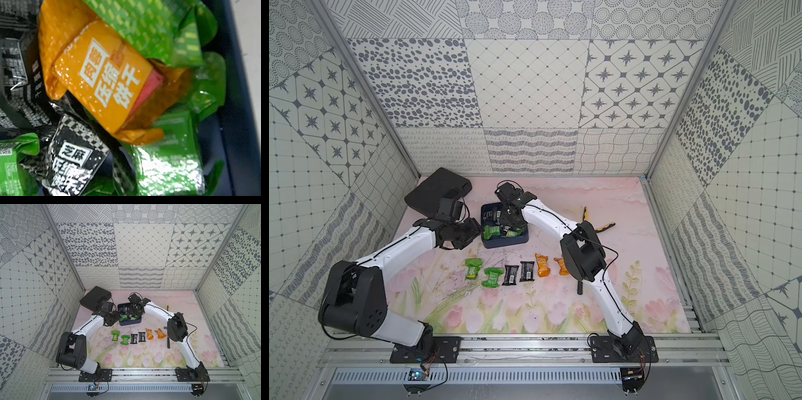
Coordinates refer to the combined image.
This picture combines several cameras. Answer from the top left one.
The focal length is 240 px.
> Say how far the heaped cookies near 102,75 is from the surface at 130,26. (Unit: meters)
0.023 meters
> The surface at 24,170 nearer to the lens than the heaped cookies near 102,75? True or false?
False
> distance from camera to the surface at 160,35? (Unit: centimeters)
9.1 centimeters
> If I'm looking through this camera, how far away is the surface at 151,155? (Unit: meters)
0.123 meters
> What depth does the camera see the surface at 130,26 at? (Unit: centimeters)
9.3 centimeters
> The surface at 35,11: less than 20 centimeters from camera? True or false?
True
